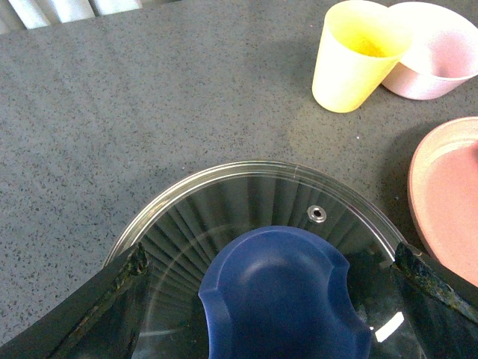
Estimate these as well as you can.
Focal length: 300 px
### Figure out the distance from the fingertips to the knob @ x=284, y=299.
It's 21 mm.

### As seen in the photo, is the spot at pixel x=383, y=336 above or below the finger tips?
The spot at pixel x=383, y=336 appears below the finger tips in the photo.

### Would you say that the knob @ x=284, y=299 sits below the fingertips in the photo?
Yes.

